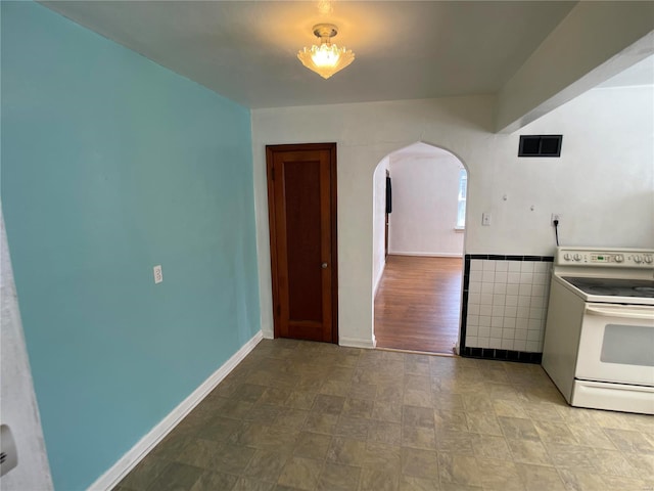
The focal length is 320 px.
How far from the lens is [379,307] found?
4.52 m

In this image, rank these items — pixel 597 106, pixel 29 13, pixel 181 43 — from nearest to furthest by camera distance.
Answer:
pixel 29 13, pixel 181 43, pixel 597 106

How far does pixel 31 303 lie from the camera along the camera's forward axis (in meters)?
1.39

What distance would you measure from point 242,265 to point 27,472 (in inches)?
98.5

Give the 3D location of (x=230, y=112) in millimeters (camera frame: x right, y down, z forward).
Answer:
(-870, -1201, 2865)

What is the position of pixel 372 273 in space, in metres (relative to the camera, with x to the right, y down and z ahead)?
(0.47, 0.29, 3.28)

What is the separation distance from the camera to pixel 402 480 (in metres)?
1.79

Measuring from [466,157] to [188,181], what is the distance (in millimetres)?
2363

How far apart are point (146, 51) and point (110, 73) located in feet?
0.91

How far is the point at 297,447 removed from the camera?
2039mm

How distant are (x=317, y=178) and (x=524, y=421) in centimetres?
261

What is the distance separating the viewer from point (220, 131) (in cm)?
273

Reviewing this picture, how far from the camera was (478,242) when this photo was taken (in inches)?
116

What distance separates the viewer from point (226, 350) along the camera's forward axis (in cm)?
290

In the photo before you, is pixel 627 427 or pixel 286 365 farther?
pixel 286 365

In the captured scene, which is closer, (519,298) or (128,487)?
(128,487)

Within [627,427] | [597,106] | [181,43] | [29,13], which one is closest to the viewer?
[29,13]

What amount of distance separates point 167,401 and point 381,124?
2.85 meters

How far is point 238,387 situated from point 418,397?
148cm

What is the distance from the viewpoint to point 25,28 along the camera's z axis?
136 cm

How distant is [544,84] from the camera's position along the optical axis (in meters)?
1.86

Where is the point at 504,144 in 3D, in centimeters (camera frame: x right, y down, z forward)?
(155, -88, 278)
